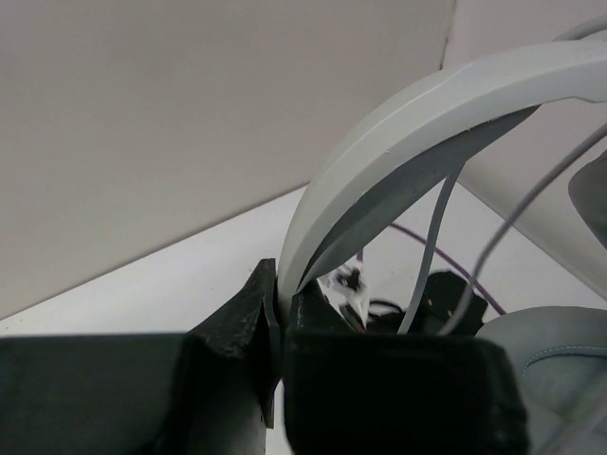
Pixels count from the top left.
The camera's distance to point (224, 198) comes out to 77.4 centimetres.
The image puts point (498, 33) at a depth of 68.7 centimetres.
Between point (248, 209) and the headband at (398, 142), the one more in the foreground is the headband at (398, 142).
